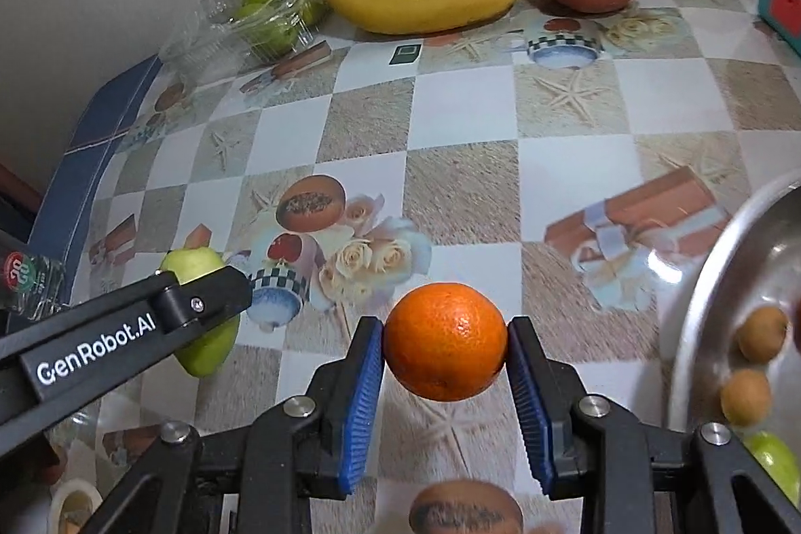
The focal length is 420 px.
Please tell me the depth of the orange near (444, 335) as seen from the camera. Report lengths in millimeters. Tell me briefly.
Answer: The orange near (444, 335) is at a depth of 107 millimeters.
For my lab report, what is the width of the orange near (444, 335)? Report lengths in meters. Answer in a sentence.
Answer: A grasp on the orange near (444, 335) requires a jaw opening of about 0.035 meters.
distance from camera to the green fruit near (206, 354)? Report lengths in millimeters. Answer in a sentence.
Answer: Looking through the camera, the green fruit near (206, 354) is about 141 millimeters away.
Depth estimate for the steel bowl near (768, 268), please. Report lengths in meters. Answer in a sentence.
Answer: In camera coordinates, the steel bowl near (768, 268) has a depth of 0.160 meters.
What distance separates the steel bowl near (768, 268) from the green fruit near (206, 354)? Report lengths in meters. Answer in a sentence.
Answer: A string stretched from the steel bowl near (768, 268) to the green fruit near (206, 354) would measure 0.259 meters.
